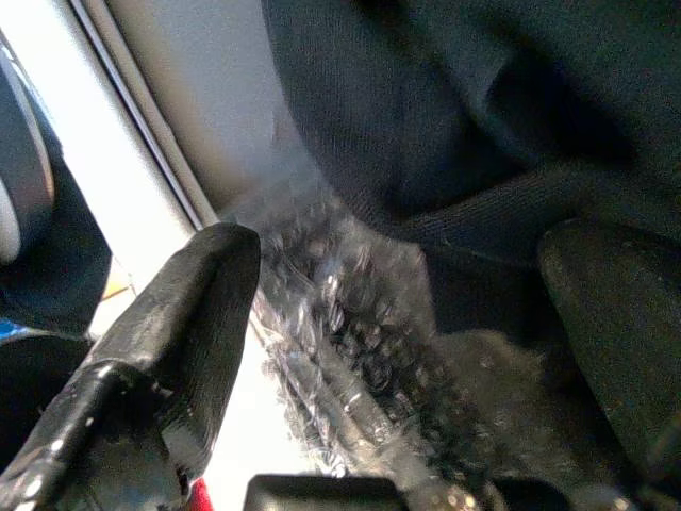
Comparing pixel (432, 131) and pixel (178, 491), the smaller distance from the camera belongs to pixel (178, 491).
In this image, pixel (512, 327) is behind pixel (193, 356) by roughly 49 mm.
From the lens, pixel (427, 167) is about 98 mm away.
